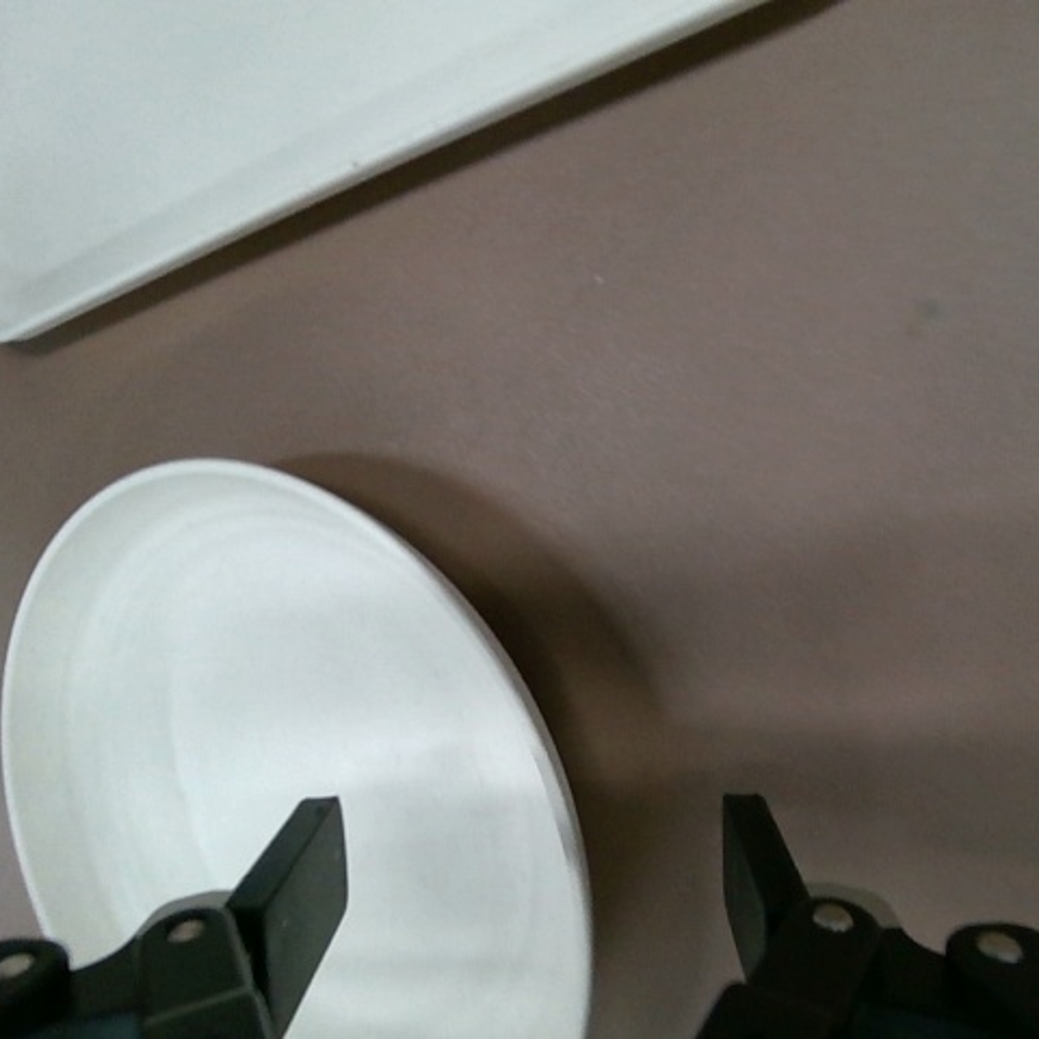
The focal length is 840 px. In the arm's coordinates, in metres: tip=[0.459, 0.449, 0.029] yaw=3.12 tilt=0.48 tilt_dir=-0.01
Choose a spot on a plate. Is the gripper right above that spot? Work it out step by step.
Plate: pixel (260, 672)
Going straight down, the gripper lands at: (562, 802)
Gap right in the image ≈ -0.092 m
Gap up in the image ≈ 0.015 m
Image right, in the arm's axes = (cos(yaw), sin(yaw)) = (cos(3.12), sin(3.12)) = (-1.000, 0.022)
Image up, in the arm's axes = (-sin(yaw), cos(yaw)) = (-0.022, -1.000)
Move = gap right · image right + gap up · image up = -0.092 · (-1.000, 0.022) + 0.015 · (-0.022, -1.000) = (0.092, -0.017) m
Target = tip + move = (0.459, 0.449) + (0.092, -0.017) = (0.551, 0.432) m
Distance to move = √(0.092² + (-0.017)²) = 0.094 m
Lined up (within 0.02 m)? 0.094 ≥ 0.02, so no
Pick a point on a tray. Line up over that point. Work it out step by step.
Tray: pixel (215, 130)
Going straight down, the gripper lands at: (562, 802)
Gap right in the image ≈ -0.099 m
Gap up in the image ≈ 0.153 m
Image right, in the arm's axes = (cos(yaw), sin(yaw)) = (cos(3.12), sin(3.12)) = (-1.000, 0.022)
Image up, in the arm's axes = (-sin(yaw), cos(yaw)) = (-0.022, -1.000)
Move = gap right · image right + gap up · image up = -0.099 · (-1.000, 0.022) + 0.153 · (-0.022, -1.000) = (0.096, -0.155) m
Target = tip + move = (0.459, 0.449) + (0.096, -0.155) = (0.555, 0.294) m
Distance to move = √(0.096² + (-0.155)²) = 0.182 m
Already lined up (within 0.02 m)? 0.182 ≥ 0.02, so no
